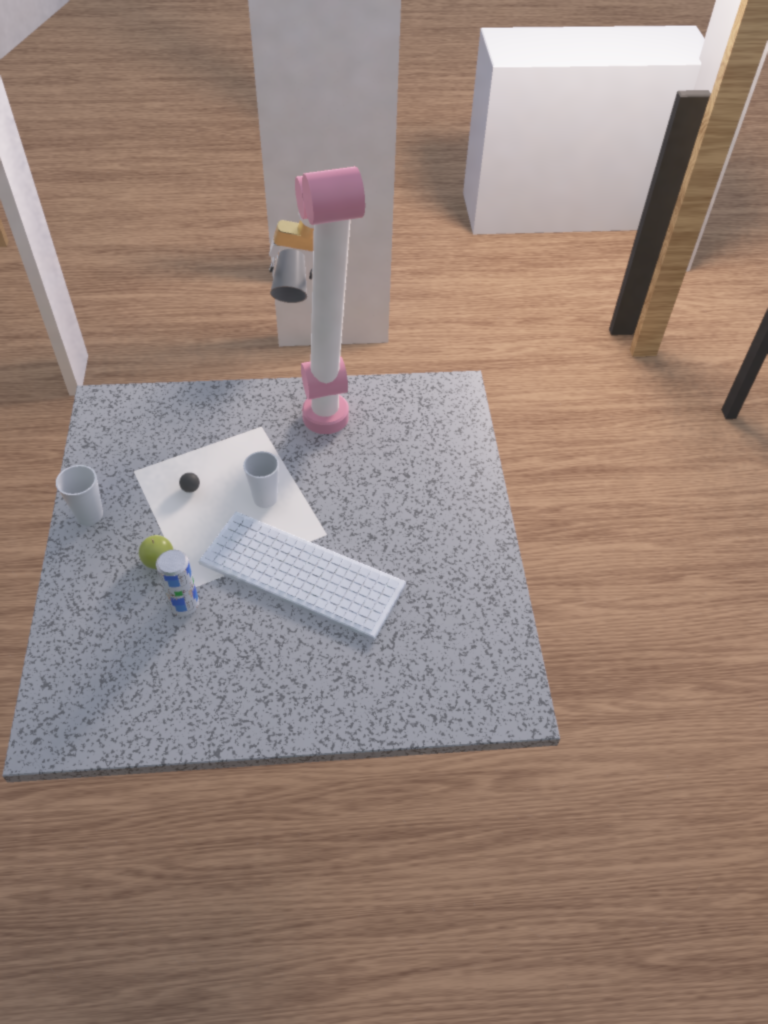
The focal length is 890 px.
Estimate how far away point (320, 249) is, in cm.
140.7
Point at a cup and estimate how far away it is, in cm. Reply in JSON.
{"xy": [85, 501], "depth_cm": 161.3}
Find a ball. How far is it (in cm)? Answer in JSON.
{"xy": [189, 482], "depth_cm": 170.1}
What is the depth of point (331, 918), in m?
2.011
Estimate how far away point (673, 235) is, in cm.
281.2
